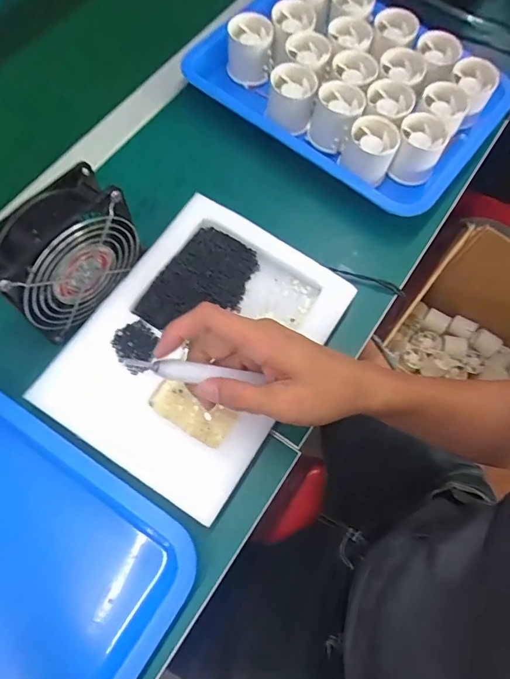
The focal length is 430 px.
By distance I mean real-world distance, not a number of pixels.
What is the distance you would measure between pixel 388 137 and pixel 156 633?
502mm

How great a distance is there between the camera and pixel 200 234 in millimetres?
426

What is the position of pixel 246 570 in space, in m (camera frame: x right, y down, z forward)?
(-0.010, 0.275, 0.515)

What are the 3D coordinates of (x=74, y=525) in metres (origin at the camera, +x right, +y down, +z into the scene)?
(-0.164, 0.169, 0.394)

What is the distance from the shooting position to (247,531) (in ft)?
1.172

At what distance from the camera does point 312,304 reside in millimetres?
415

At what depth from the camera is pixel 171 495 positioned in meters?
0.339

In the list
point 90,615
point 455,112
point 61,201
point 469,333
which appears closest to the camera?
point 61,201

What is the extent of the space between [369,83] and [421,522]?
49.2cm

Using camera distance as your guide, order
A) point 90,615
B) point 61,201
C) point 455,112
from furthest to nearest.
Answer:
point 455,112 > point 90,615 > point 61,201

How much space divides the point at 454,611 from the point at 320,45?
0.590 meters

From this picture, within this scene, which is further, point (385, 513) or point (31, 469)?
point (385, 513)

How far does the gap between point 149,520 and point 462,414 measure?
0.277m

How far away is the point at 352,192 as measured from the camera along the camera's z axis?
459 mm

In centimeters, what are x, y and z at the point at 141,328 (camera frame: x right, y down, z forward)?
(-9.9, -1.0, 38.0)

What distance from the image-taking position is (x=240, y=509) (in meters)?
0.358

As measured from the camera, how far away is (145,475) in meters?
0.343

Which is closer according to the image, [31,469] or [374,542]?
[31,469]

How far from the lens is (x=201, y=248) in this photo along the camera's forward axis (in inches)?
16.41

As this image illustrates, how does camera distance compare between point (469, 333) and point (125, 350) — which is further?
point (469, 333)

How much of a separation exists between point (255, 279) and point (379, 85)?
272 mm

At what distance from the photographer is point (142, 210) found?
1.535 feet

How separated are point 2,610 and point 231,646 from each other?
0.812ft
